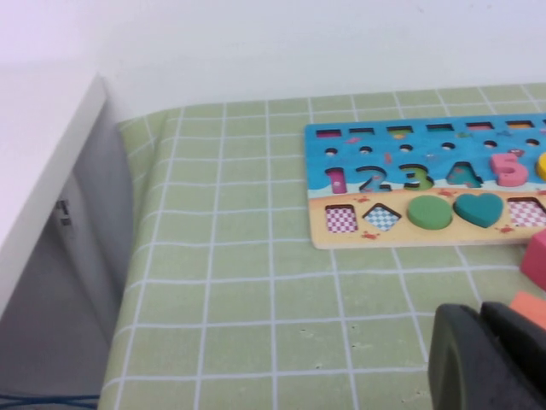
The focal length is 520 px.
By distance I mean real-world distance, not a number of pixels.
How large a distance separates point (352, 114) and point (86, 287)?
43.1cm

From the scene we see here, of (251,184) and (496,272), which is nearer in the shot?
(496,272)

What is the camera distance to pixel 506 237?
392mm

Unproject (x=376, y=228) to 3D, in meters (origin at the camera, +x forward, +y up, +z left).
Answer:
(0.405, -0.014, -0.079)

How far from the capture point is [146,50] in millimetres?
565

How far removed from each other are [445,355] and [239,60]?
1.669 feet

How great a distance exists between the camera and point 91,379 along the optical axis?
0.849 m

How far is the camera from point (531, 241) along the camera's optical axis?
360 millimetres

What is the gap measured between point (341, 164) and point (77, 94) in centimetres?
29.3

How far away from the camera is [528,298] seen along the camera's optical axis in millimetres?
306

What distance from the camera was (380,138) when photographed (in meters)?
0.504

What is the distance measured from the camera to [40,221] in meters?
0.434

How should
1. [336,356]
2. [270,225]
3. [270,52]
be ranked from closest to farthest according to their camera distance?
[336,356] → [270,225] → [270,52]

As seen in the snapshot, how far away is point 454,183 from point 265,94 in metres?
0.246

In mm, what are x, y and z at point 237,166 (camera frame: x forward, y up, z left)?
(489, 41, 35)

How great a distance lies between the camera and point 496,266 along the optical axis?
376 mm

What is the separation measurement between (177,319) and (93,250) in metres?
0.381

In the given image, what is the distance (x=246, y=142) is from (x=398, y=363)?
0.920ft

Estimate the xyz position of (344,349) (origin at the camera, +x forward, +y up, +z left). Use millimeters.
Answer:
(325, -87, -43)

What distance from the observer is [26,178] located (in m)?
0.438

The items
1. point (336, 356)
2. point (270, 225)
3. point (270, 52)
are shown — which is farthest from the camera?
point (270, 52)

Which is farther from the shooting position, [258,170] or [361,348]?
[258,170]

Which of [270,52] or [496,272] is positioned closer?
[496,272]
